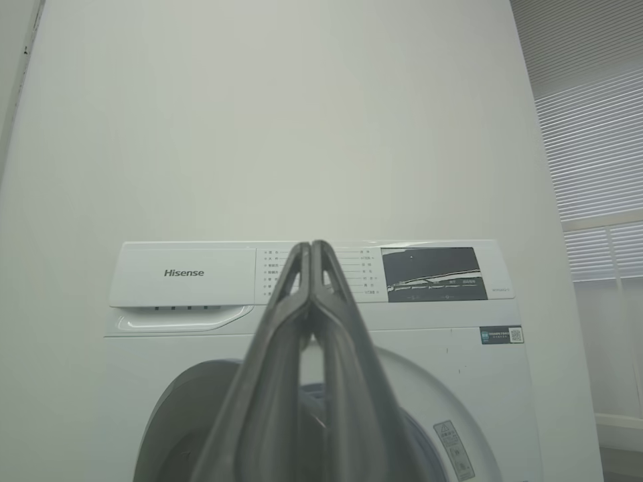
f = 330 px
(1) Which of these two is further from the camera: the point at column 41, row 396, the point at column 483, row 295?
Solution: The point at column 41, row 396.
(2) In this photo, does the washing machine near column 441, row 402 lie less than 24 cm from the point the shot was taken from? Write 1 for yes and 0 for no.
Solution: 0
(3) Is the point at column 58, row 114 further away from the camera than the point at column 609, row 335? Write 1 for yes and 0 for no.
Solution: 0
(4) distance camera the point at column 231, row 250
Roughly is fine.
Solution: 49 cm.
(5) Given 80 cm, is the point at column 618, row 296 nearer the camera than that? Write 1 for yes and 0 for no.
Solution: 0
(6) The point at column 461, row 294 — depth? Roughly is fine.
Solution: 51 cm.
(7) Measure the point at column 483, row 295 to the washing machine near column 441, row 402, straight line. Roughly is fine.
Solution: 17 cm.
